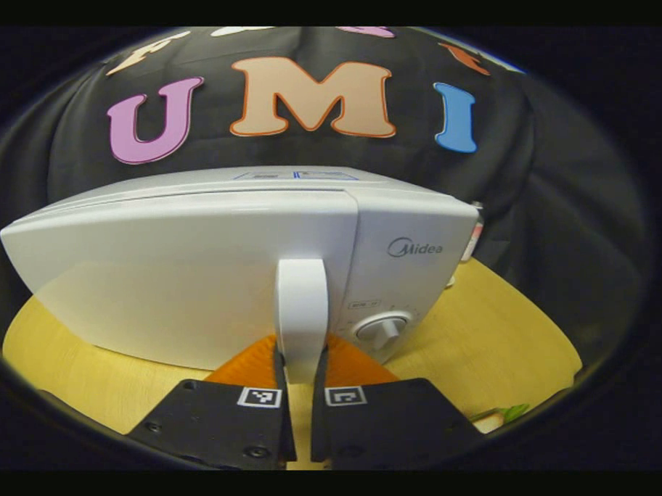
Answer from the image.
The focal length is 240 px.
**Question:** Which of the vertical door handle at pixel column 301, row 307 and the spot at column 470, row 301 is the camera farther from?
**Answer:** The spot at column 470, row 301.

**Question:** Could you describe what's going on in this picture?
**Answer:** A gripper with orange fingers is reaching for the front of a white appliance on a light wooden surface. Behind it hangs a dark cloth decorated with big colorful letters. The view is rounded and dark at the edges, like a fisheye lens.

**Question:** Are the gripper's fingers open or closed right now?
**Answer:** Nearly closed, around the handle

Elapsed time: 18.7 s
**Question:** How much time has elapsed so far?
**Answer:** 18.7 seconds

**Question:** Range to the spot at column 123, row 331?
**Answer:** Around 0.129 m.

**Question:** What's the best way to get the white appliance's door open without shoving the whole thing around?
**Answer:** Grip the upright handle firmly and pull it smoothly outward along the door's swing.

